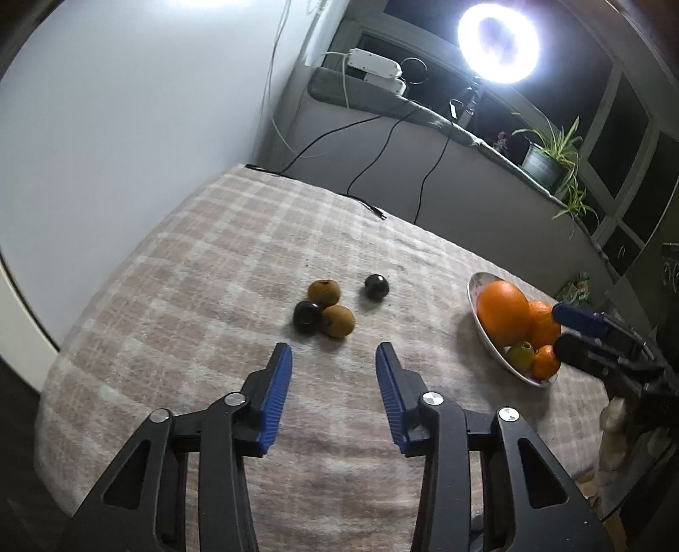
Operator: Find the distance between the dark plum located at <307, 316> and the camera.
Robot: approximately 18.9 centimeters
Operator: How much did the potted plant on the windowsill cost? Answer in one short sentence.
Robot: The photo doesn't show what the plant cost, so I can't tell.
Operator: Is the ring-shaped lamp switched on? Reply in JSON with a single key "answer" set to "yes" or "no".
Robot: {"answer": "yes"}
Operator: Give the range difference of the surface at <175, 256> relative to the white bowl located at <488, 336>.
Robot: approximately -4.1 centimeters
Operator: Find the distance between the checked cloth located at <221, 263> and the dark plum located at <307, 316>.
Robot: approximately 9.3 centimeters
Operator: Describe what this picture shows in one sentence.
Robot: A black gripper with blue pads reaches over a table with a checked cloth, where small dark and brown round items lie near a bowl of fruit, with a lit ring light and a potted plant by the windows behind.
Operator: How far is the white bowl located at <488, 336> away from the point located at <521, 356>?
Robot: approximately 4.4 centimeters
